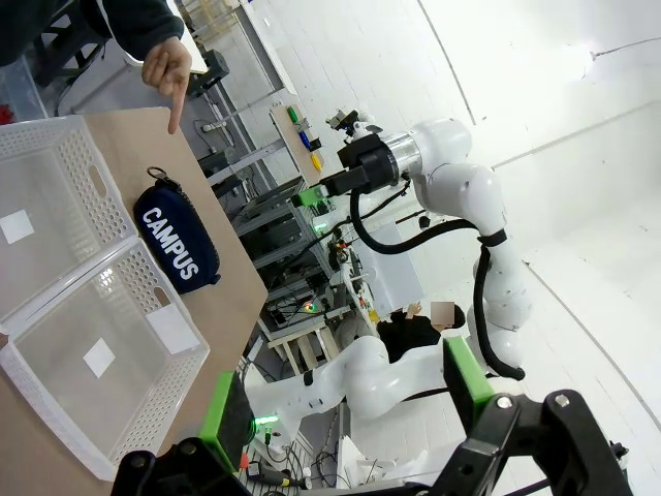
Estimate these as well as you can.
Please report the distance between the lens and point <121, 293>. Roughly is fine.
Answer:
0.5 meters
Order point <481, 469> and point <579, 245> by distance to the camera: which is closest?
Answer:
Point <481, 469>
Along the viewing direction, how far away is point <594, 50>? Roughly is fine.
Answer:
2.7 meters
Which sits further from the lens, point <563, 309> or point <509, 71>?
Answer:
Point <509, 71>
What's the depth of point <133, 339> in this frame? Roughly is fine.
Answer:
0.5 meters
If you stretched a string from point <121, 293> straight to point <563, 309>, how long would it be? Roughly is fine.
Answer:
2.8 meters
